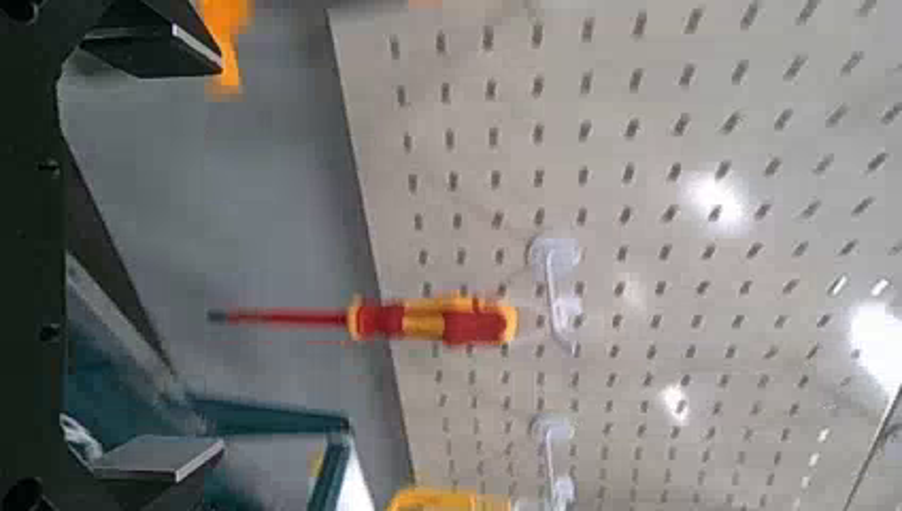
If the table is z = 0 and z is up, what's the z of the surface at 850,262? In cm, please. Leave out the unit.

2

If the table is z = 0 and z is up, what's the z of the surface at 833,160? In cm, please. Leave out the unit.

2

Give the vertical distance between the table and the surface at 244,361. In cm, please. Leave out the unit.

0

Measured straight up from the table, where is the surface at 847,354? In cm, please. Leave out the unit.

2

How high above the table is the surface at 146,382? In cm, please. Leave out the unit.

14

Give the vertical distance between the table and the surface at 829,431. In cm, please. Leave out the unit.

2

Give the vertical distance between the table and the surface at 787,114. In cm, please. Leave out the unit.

2

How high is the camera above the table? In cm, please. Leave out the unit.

33

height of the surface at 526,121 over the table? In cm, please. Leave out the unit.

2

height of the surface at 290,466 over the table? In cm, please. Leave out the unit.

0

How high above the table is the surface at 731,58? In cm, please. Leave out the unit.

2

